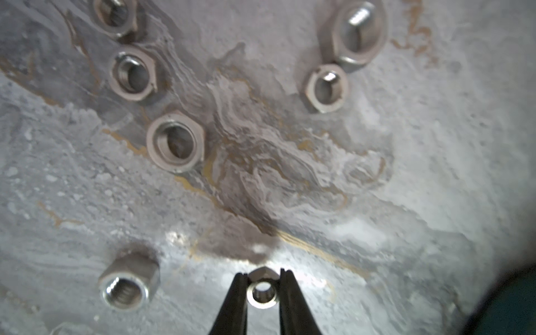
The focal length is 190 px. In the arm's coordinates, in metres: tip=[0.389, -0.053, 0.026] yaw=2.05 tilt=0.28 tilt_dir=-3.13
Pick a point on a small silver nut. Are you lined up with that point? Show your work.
Small silver nut: pixel (261, 292)
Where the gripper would land: (263, 277)
Offset right in the image: about -0.001 m
Offset up in the image: about -0.007 m
Image right, in the arm's axes = (cos(yaw), sin(yaw)) = (cos(2.05), sin(2.05)) = (-0.461, 0.887)
Image up, in the arm's axes = (-sin(yaw), cos(yaw)) = (-0.887, -0.461)
Move = offset right * image right + offset up * image up = -0.001 * (-0.461, 0.887) + (-0.007) * (-0.887, -0.461) = (0.007, 0.002) m
Goal = tip + move = (0.389, -0.053) + (0.007, 0.002) = (0.396, -0.051) m
Distance to move = sqrt(0.007^2 + 0.002^2) = 0.007 m
Lined up (within 0.02 m)? 0.007 < 0.02, so yes
